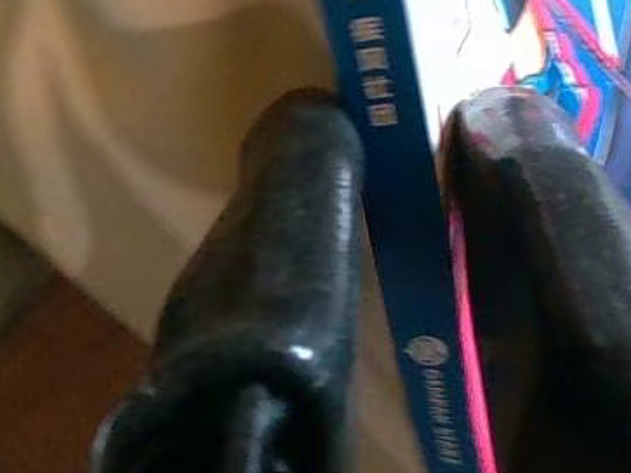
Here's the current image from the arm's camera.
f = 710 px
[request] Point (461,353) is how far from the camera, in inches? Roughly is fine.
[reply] About 4in.
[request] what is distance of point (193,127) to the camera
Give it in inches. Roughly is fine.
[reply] About 4in.
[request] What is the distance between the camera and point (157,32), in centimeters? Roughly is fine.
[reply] About 10cm.
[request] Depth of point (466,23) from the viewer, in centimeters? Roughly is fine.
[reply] About 10cm.
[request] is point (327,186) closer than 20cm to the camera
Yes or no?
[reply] Yes.
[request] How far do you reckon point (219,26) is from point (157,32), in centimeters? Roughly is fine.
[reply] About 1cm.
